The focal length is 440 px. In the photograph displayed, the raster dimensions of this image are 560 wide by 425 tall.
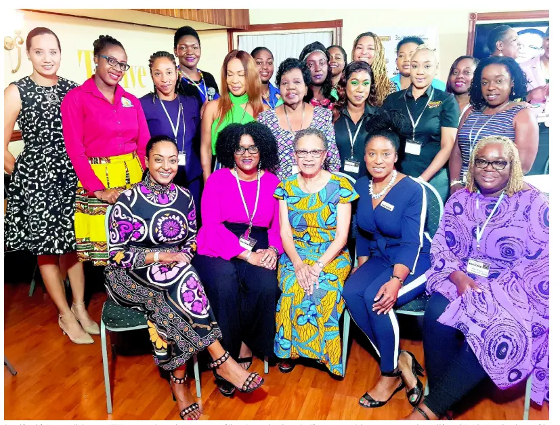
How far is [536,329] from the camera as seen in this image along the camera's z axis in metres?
2.10

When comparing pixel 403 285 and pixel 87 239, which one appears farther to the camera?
pixel 87 239

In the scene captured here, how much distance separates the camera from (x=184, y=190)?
8.50 ft

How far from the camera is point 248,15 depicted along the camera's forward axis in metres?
6.98

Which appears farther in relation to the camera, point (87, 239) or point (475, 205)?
point (87, 239)

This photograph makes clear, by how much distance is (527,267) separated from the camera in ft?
7.00

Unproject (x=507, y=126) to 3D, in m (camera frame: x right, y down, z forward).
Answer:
(1.40, -0.53, 2.69)

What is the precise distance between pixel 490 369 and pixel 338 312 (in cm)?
80

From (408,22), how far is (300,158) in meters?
4.54

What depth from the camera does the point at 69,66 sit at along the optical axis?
16.0ft

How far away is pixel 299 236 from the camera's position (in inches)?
105

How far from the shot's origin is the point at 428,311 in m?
2.30

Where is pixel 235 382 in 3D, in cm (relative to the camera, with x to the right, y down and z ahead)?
(-23, 90, 233)

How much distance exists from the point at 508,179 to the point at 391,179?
62 cm

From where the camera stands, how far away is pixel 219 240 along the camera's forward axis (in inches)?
104

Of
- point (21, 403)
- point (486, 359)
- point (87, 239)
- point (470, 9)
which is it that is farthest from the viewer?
point (470, 9)

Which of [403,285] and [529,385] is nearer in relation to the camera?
[529,385]

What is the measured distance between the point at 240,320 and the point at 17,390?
4.44 feet

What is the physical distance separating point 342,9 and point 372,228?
503cm

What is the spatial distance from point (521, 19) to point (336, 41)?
248cm

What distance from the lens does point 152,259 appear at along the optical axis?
2.40m

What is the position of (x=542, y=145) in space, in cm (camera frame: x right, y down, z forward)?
(189, -48, 315)

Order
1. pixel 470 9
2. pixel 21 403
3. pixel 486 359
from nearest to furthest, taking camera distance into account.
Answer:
pixel 486 359 < pixel 21 403 < pixel 470 9
